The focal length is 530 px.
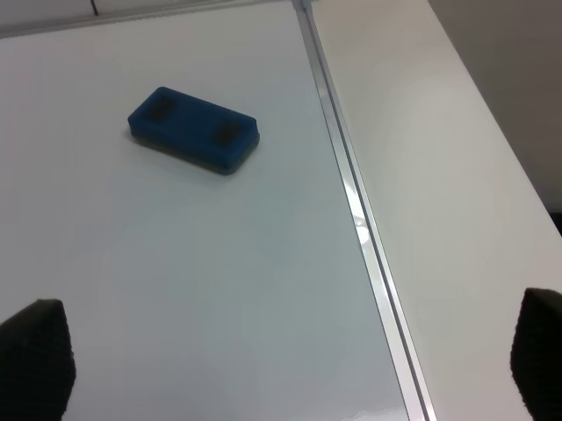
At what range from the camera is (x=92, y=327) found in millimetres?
380

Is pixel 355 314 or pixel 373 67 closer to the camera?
pixel 355 314

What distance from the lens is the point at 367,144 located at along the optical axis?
19.66 inches

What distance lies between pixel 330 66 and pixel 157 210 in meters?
0.253

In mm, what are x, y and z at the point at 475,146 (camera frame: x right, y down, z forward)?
(178, -60, 497)

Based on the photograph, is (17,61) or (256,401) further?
(17,61)

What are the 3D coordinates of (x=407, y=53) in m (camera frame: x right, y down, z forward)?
(0.137, -0.173, 0.590)

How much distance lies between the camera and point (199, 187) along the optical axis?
0.465 meters

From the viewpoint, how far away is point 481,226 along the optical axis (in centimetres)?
43.6

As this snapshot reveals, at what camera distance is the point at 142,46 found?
599 mm

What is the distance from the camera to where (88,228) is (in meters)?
0.436

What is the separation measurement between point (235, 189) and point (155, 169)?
0.076 m

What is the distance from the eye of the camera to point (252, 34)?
23.97 inches

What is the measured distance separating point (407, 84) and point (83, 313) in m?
0.379

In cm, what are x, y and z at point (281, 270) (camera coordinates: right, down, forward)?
(-0.1, 4.5, 40.9)

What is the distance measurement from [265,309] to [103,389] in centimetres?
11.9

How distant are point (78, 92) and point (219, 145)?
0.606 ft

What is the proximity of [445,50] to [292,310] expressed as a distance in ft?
1.206

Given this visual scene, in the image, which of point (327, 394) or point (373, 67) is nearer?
point (327, 394)

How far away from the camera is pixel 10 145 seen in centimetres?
49.8

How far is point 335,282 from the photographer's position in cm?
40.2
